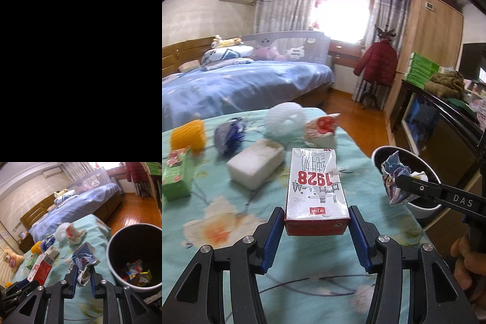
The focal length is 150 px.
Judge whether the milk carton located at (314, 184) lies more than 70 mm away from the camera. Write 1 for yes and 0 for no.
1
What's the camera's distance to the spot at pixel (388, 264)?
~55 mm
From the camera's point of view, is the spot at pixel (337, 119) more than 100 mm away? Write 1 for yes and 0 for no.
1
